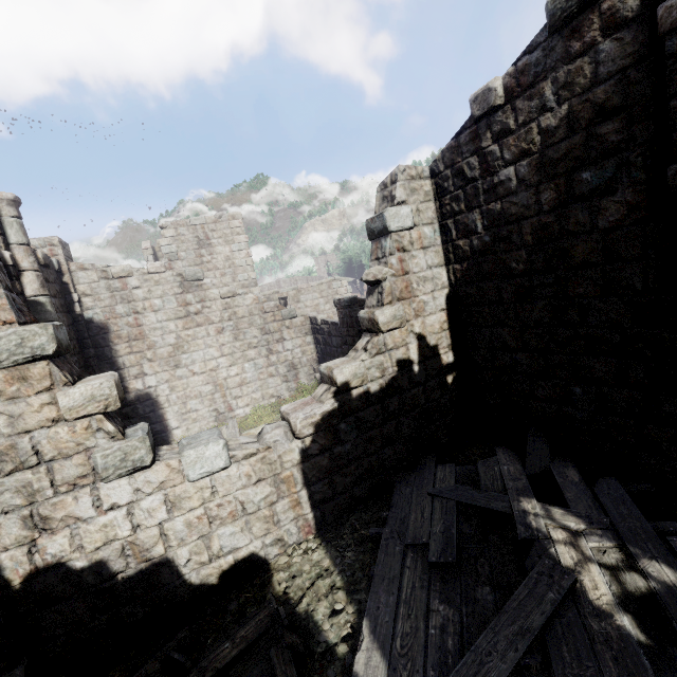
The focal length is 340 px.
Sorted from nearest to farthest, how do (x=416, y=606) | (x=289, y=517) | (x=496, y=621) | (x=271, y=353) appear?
(x=496, y=621), (x=416, y=606), (x=289, y=517), (x=271, y=353)

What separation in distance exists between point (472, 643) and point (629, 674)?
1.35 m

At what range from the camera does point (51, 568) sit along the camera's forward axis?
15.0 feet

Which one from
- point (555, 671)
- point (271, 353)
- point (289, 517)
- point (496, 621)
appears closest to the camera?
point (555, 671)

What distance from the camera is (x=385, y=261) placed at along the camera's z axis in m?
7.01

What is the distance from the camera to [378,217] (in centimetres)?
709

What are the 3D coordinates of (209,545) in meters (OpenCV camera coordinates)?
(-2.07, 3.34, 5.46)

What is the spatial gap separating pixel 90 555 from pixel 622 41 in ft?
32.0

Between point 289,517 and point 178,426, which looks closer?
point 289,517

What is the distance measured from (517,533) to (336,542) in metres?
2.94

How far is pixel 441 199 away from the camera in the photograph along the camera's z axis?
7.26 meters

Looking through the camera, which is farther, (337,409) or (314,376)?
(314,376)

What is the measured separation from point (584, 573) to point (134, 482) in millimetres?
6024

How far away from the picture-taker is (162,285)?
13.3 meters

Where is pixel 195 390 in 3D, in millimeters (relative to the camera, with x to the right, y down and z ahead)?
(-5879, 2147, 13883)

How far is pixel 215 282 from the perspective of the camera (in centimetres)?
1416

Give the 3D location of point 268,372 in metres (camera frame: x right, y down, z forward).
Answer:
(-3.16, 1.54, 15.21)

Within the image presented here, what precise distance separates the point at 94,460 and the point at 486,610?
5395mm

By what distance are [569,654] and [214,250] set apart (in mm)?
19477

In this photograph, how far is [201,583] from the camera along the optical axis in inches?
213

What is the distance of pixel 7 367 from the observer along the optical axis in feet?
14.3

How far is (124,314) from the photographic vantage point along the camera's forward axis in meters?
12.8

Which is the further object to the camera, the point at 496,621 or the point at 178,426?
the point at 178,426
